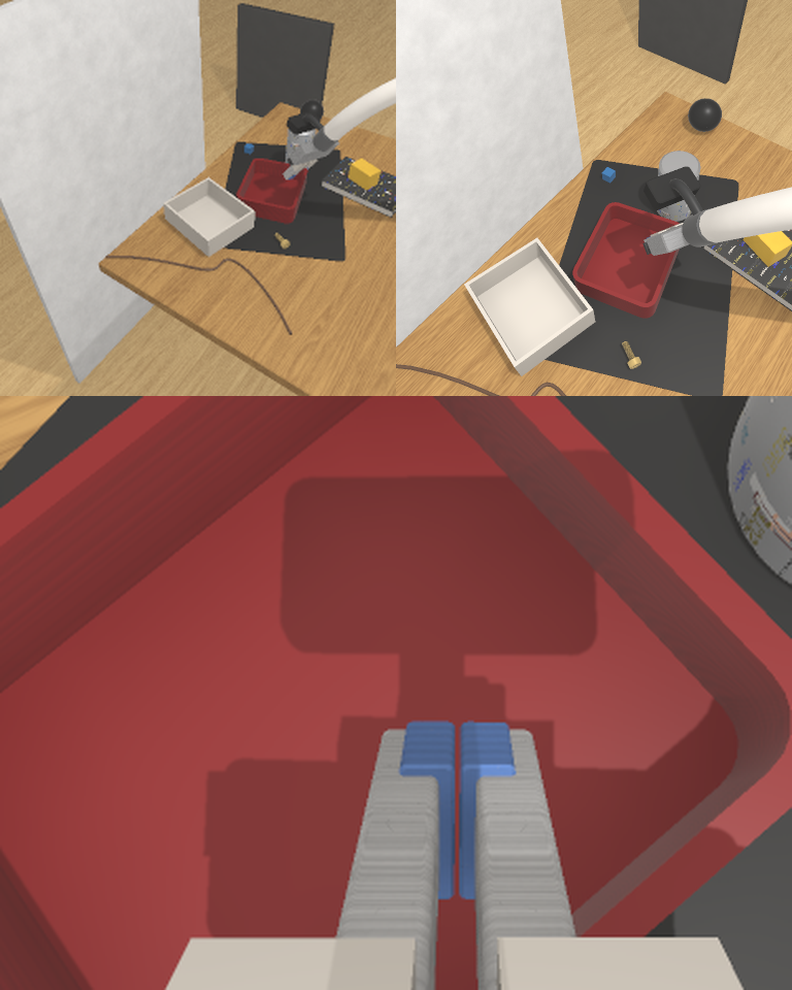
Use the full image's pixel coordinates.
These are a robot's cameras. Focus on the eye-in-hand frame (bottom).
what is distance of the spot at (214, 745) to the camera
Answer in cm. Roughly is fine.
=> ~20 cm
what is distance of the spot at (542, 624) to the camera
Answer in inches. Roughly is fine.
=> ~7 in
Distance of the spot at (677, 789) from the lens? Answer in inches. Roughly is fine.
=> ~7 in
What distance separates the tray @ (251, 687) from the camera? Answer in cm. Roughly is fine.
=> ~20 cm
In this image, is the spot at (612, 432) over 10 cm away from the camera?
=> yes
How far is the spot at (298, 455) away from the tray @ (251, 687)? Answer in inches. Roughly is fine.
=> ~2 in
